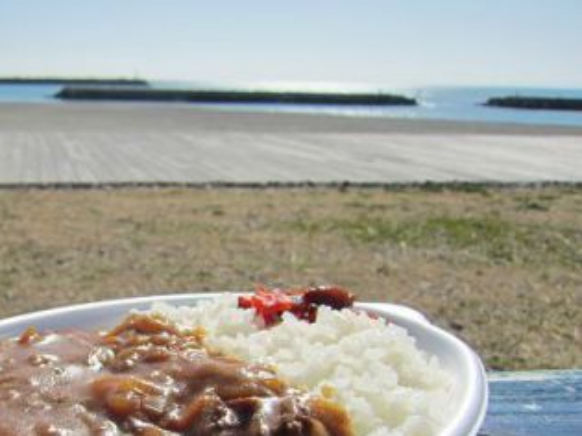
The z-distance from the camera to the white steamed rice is forty-nine centimetres.
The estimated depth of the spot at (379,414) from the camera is forty-seven centimetres.
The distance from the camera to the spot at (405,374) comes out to fifty centimetres.
